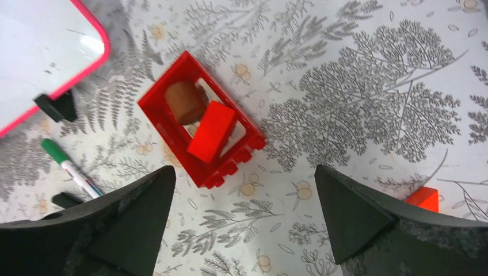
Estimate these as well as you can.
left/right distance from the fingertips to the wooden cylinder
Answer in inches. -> 2.0 inches left.
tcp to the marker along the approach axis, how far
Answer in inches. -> Around 3.6 inches.
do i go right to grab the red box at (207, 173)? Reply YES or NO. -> NO.
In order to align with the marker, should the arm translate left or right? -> Left.
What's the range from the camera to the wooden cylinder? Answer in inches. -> Around 8.2 inches.
